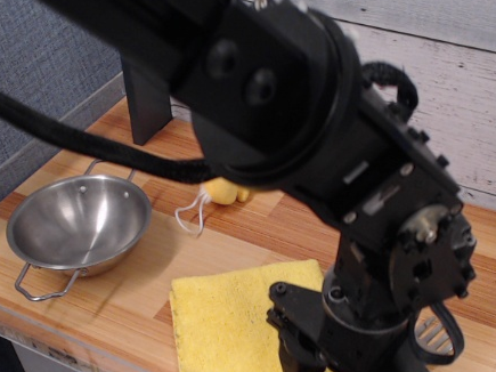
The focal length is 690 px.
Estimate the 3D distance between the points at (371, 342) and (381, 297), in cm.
3.3
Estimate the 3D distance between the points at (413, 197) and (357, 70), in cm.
5.9
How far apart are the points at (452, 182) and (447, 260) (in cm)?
3.9
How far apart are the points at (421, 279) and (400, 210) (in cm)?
4.6
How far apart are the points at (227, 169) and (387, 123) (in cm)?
4.9
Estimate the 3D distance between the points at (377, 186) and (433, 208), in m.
0.029
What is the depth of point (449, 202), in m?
0.228
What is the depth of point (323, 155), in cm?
16.9
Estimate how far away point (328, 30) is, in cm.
17.2
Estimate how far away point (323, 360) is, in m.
0.348
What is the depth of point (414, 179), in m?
0.209
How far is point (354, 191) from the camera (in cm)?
20.9
